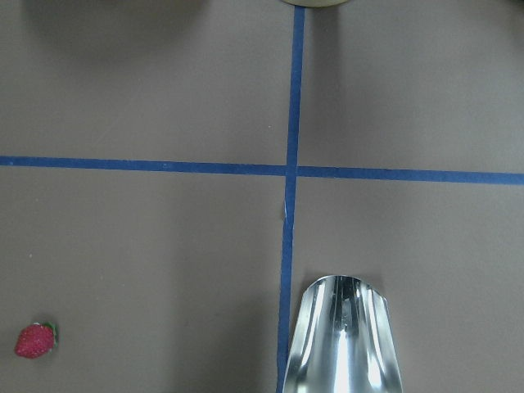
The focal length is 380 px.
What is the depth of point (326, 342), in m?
0.327
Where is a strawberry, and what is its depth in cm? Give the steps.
Location: (37, 339)
Edges: (35, 323), (35, 357)
Apparent size = 357 - 323 = 34 px
Actual size ≈ 3.0 cm
Distance from the camera = focal length × actual size / apparent size = 380 × 3.0 / 34 = 33.5 cm
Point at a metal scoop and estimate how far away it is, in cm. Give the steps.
Location: (342, 351)
Edges: (294, 334), (390, 334)
Apparent size = 390 - 294 = 96 px
Actual size ≈ 8.2 cm
Distance from the camera = focal length × actual size / apparent size = 380 × 8.2 / 96 = 32.5 cm
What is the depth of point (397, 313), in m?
0.339
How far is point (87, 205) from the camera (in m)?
0.377
